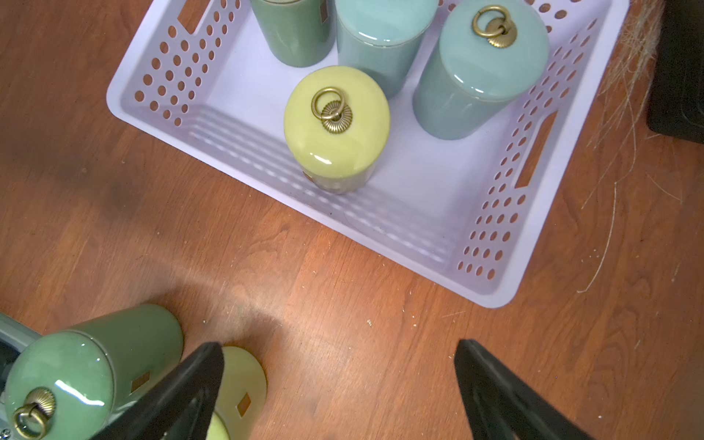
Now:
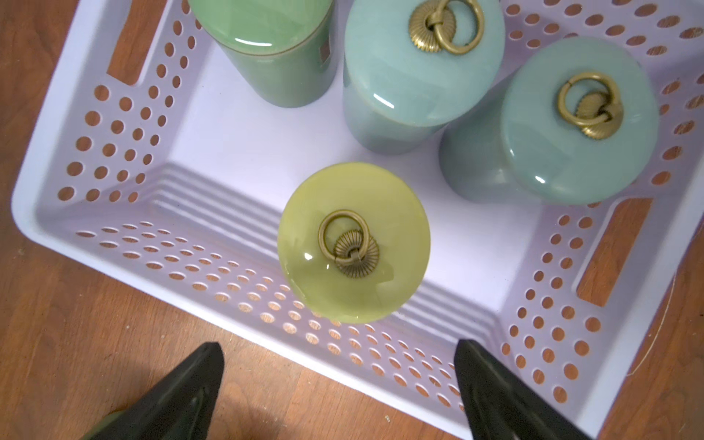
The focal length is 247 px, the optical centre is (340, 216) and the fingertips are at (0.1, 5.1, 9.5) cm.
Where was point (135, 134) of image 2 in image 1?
[187, 71]
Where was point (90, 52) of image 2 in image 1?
[170, 1]
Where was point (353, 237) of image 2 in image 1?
[335, 104]
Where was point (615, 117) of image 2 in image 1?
[509, 30]
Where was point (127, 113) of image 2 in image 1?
[184, 53]
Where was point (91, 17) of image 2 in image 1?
out of view
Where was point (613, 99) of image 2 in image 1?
[506, 18]
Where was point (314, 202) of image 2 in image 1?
[310, 85]
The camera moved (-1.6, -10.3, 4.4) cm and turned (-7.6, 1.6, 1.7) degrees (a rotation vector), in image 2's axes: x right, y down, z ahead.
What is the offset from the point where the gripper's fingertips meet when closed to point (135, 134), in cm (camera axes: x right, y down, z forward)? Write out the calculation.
In image 1: (187, 71)
Lens distortion: small, but non-square pixels can throw off triangulation
Depth ≈ 17.3 cm
Right of the camera ≈ -14.4 cm
Down from the camera ≈ -5.4 cm
Offset = (right, down, depth) - fingertips = (-14.4, -5.4, 17.3) - (0.1, 5.1, 9.5) = (-14.5, -10.5, 7.8) cm
Between the fingers? no
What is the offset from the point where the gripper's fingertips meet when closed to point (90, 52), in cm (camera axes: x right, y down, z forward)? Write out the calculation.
In image 1: (170, 1)
Lens distortion: small, but non-square pixels can throw off triangulation
Depth ≈ 13.0 cm
Right of the camera ≈ -13.2 cm
Down from the camera ≈ -8.1 cm
Offset = (right, down, depth) - fingertips = (-13.2, -8.1, 13.0) - (0.1, 5.1, 9.5) = (-13.3, -13.2, 3.5) cm
Between the fingers? no
